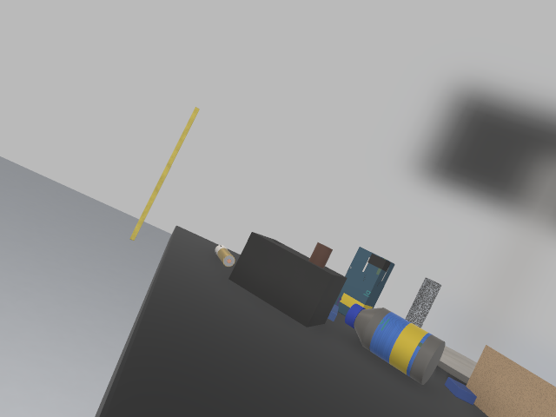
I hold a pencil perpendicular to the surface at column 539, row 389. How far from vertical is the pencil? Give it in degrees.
90°
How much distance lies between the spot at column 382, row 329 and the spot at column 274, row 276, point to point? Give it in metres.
0.144 m
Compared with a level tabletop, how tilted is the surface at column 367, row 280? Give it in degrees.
90°
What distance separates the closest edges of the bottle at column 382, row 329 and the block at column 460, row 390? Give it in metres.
0.037 m
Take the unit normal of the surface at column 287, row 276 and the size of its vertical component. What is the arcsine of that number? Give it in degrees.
0°
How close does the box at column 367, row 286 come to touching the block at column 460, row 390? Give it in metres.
0.169 m
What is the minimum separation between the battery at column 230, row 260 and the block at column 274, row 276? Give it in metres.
0.039 m
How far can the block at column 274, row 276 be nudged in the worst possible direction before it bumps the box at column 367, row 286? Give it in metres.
0.145 m
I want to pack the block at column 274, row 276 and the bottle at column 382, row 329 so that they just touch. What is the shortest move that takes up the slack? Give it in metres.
0.021 m
